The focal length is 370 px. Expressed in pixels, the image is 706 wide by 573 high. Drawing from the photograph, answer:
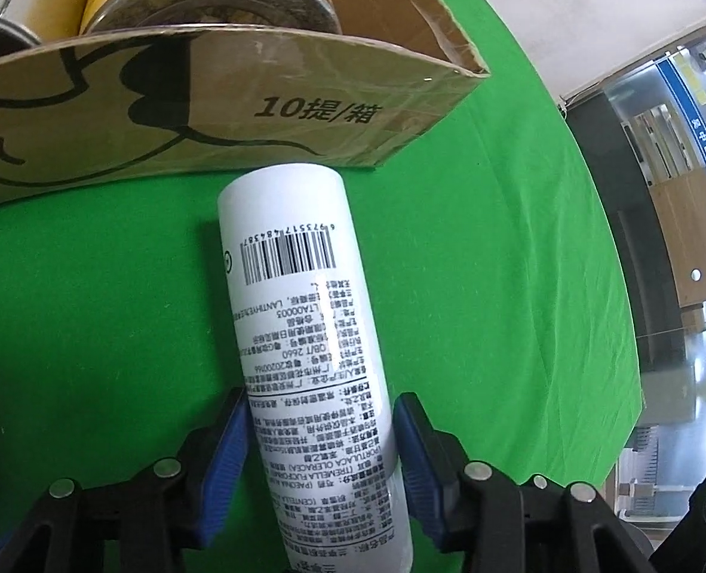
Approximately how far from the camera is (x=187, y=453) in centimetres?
8.0

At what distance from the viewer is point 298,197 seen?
0.105 m

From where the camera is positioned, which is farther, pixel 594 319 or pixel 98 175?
pixel 594 319

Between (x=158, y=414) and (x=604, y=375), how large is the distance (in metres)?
0.371

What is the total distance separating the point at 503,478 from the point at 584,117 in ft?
8.026

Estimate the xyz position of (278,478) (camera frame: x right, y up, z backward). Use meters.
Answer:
(-0.021, -0.057, -0.097)

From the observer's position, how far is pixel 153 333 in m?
0.111

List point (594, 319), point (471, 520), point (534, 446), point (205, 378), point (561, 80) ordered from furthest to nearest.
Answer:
point (561, 80), point (594, 319), point (534, 446), point (205, 378), point (471, 520)

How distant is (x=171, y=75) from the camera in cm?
7.0

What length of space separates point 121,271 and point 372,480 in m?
0.107

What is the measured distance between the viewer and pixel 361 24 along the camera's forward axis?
16.2 cm

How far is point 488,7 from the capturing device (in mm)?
407

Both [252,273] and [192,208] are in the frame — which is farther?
[192,208]

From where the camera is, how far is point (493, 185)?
0.237m

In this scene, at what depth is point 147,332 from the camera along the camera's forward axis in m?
0.110

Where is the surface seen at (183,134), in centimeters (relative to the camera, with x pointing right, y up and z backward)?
(-5.2, 4.8, -9.9)

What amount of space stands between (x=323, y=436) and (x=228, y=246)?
0.063 meters

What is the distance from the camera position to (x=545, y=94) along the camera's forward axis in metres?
0.383

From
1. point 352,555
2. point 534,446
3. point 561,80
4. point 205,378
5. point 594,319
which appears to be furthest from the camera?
point 561,80

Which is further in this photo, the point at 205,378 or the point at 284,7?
the point at 205,378

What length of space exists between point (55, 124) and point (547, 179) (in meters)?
0.349

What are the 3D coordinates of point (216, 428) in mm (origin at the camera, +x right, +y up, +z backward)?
(-37, -39, -91)

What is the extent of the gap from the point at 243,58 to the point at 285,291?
0.208ft
